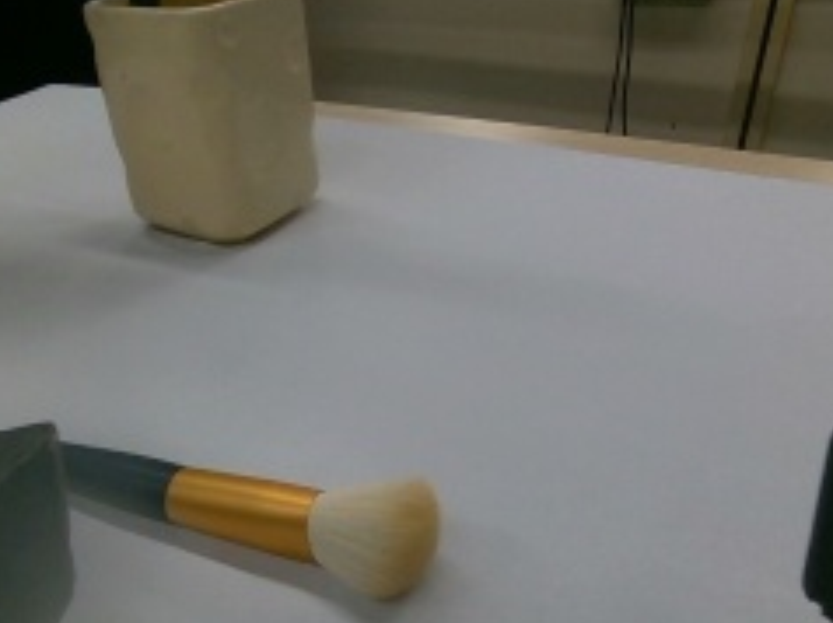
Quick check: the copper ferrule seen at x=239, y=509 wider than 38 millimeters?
no
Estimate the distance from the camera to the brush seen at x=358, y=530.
approximately 185 millimeters
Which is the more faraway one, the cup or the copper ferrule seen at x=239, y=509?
the cup
